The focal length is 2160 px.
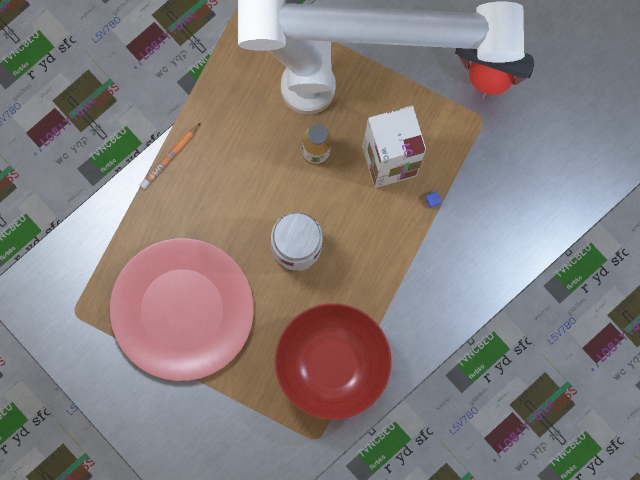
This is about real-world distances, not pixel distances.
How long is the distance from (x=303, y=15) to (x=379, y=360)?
2.049ft

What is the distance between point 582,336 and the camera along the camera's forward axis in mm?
4105

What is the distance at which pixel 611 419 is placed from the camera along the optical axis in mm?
4081

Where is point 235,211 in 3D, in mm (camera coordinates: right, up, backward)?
(-135, 46, -3463)

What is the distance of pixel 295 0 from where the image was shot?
4198 millimetres

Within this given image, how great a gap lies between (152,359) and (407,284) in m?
0.423

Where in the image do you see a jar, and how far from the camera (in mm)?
(296, 241), 3346 mm

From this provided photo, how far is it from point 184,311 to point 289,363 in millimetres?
188

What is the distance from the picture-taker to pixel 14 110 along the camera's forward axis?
4.152 m

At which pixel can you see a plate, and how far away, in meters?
[181,309], 3.432 meters

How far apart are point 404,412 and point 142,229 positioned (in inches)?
32.88

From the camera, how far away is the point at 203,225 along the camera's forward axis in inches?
136.16

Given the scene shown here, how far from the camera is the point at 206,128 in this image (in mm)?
3484

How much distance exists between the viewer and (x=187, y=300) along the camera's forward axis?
3.435m

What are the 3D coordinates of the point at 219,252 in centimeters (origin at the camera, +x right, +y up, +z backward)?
(-16.0, -2.0, -343.8)

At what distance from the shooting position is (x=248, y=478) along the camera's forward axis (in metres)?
3.397
